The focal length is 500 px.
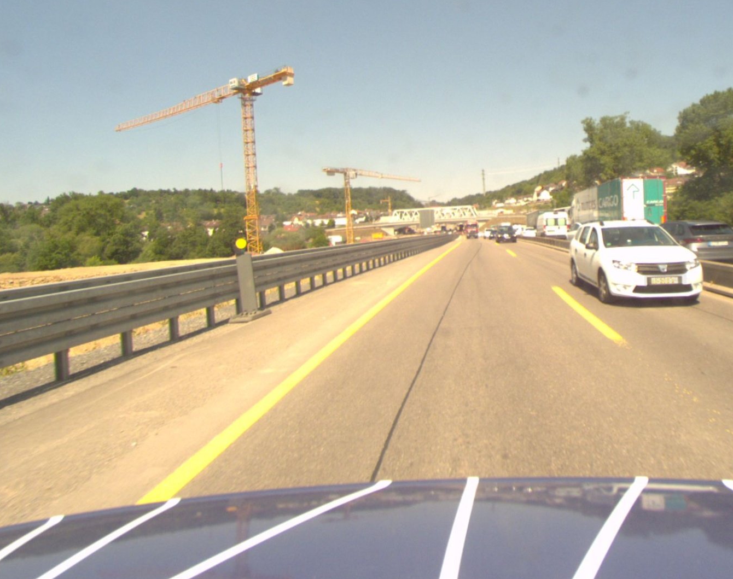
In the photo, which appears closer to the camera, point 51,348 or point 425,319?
point 51,348

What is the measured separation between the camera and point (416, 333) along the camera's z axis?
7825 millimetres

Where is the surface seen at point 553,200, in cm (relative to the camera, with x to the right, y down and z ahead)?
(2541, -1171, 6272)

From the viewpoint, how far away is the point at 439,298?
11299mm

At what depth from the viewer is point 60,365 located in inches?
257

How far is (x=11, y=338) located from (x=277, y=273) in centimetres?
616

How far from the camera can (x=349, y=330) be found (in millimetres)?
8476

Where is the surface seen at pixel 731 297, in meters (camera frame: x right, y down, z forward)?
(6.60, 0.21, 7.90)

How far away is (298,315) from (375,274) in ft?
27.1

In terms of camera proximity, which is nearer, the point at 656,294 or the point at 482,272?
the point at 656,294

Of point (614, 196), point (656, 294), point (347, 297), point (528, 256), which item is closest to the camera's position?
point (656, 294)

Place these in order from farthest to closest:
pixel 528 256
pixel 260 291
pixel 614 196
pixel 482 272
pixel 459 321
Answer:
pixel 614 196 → pixel 528 256 → pixel 482 272 → pixel 260 291 → pixel 459 321

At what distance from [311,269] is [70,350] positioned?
747 cm

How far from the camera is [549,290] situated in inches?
433

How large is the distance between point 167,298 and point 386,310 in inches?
152

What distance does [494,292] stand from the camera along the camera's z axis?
1106 centimetres

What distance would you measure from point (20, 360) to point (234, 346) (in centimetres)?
264

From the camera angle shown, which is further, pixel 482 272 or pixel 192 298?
pixel 482 272

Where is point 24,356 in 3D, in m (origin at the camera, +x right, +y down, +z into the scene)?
(-3.25, 0.60, 5.93)

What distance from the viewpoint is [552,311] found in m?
8.38

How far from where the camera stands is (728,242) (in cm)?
1100

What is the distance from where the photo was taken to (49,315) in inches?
244

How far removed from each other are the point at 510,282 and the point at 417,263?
32.4ft
